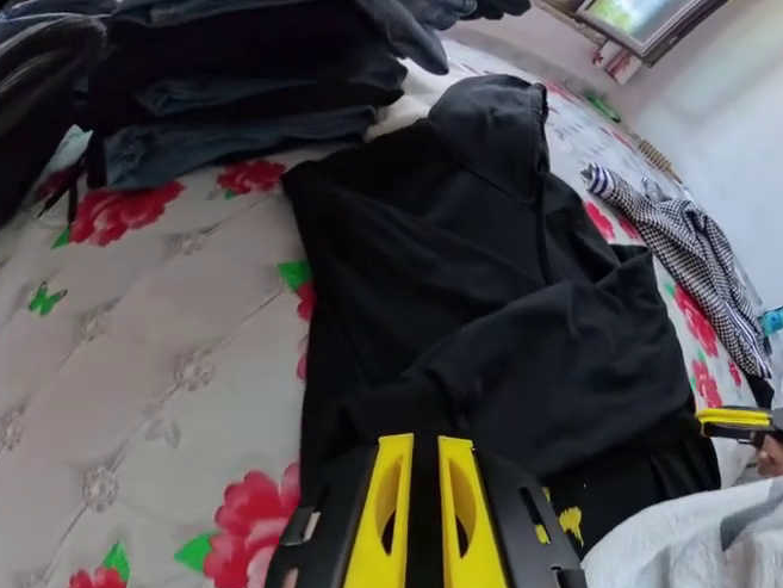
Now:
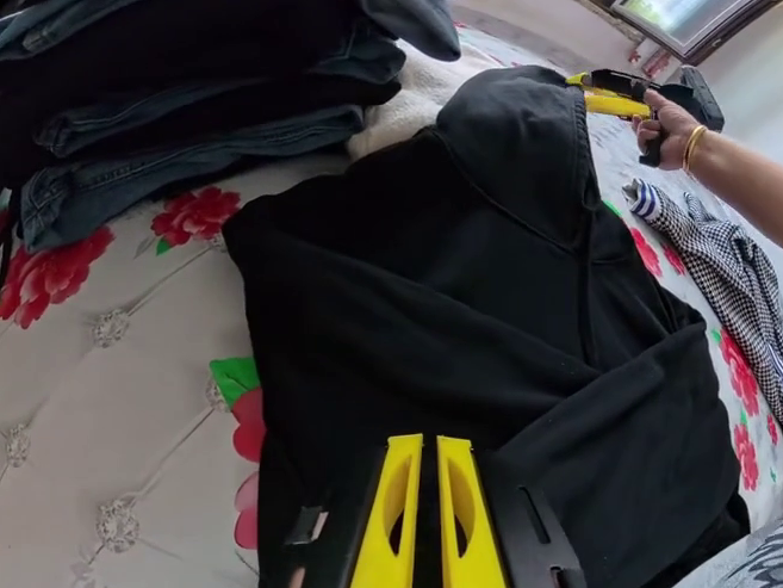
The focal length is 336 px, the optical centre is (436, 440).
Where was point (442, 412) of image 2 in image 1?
[437, 299]
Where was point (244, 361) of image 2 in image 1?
[302, 264]
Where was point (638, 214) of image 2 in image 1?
[593, 191]
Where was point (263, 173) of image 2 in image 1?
[301, 151]
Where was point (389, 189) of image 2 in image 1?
[398, 161]
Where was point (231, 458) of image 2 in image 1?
[295, 321]
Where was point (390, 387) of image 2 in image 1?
[409, 276]
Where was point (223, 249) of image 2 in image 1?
[280, 195]
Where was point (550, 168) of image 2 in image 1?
[511, 148]
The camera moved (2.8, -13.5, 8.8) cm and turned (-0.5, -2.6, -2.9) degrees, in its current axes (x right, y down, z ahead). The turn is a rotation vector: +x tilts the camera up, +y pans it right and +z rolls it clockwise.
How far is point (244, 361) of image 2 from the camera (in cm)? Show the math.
Same point in image 1: (302, 264)
Lens distortion: too large to triangulate
Depth: about 22.6 cm
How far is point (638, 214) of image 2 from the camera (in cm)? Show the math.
Same point in image 1: (593, 191)
Lens distortion: too large to triangulate
Depth: about 54.4 cm
